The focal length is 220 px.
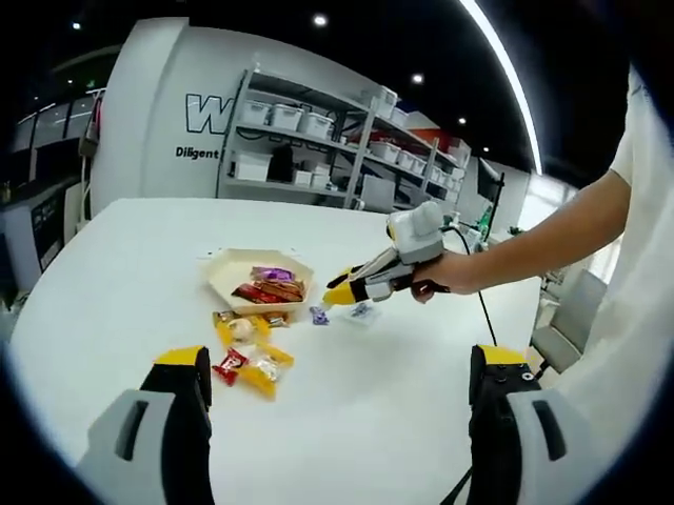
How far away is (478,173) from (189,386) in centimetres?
229.7

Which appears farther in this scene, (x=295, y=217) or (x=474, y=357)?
(x=295, y=217)

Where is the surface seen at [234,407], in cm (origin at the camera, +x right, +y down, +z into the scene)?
(-11.6, 16.9, 17.8)

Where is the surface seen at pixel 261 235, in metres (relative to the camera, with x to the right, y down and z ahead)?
(-0.246, -0.053, 0.656)

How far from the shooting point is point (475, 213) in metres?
4.67

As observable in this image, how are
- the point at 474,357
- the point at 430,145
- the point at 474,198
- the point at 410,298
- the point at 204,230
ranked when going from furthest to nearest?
the point at 474,198 → the point at 430,145 → the point at 204,230 → the point at 410,298 → the point at 474,357

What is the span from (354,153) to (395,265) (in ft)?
8.88

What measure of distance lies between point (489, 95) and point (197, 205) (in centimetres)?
405.5

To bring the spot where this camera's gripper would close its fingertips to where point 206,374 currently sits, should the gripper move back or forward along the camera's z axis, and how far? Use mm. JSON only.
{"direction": "back", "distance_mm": 39}

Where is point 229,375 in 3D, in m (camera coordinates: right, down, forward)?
(-0.131, 0.143, 0.207)

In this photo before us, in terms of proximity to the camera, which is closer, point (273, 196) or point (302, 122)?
point (302, 122)

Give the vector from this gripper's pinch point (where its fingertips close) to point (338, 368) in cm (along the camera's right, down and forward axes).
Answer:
(-0.1, 10.9, 15.3)

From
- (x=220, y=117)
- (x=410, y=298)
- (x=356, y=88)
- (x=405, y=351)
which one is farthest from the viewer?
(x=356, y=88)

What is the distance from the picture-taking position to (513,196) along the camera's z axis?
4404 mm

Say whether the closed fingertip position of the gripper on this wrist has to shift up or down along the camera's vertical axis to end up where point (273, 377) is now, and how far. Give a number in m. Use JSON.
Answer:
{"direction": "down", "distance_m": 0.095}

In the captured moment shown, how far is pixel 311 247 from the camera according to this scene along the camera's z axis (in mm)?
655

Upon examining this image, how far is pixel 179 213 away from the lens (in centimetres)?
65.6

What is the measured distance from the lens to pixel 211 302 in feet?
1.06

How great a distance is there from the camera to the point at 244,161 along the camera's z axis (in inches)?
77.24

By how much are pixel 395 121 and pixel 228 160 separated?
7.315 ft

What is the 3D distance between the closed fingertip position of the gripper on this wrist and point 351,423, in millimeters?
163

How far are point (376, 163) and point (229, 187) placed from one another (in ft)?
7.40

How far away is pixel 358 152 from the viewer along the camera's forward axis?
96.99 inches

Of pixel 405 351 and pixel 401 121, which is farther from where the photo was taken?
pixel 401 121

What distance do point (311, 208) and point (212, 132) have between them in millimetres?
1911

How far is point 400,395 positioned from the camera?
25.0 centimetres

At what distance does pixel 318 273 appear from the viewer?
52.5 centimetres
